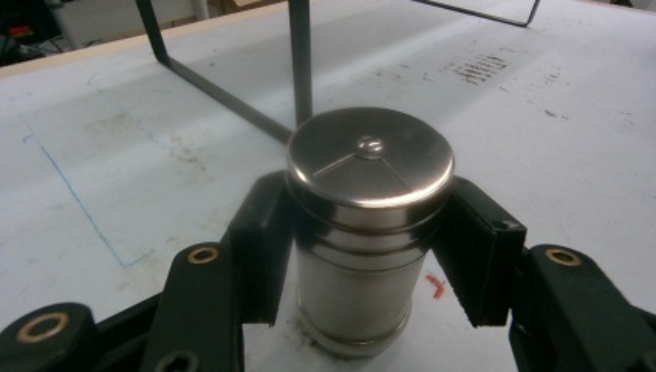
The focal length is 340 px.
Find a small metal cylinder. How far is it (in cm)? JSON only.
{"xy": [370, 158], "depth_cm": 7.6}
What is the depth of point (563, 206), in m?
0.18
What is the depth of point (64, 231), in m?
0.16
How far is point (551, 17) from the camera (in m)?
0.43
